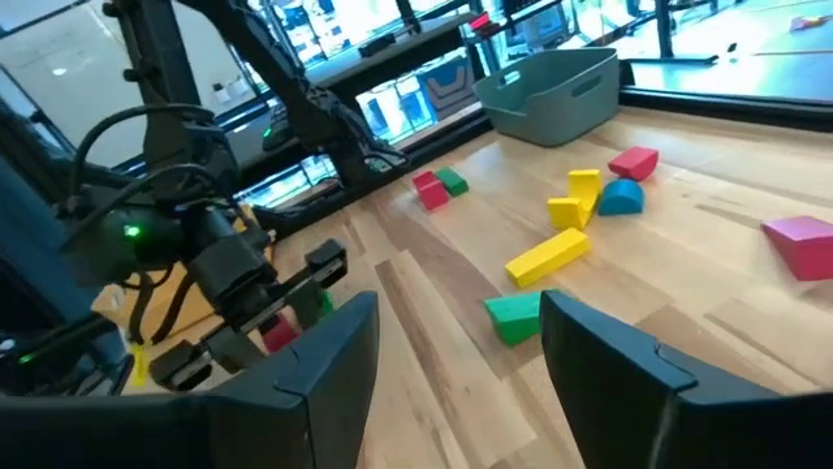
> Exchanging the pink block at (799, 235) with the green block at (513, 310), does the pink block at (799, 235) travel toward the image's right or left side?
left
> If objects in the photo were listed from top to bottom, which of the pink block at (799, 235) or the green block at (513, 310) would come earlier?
the pink block
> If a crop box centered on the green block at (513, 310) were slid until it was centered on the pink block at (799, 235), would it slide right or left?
right
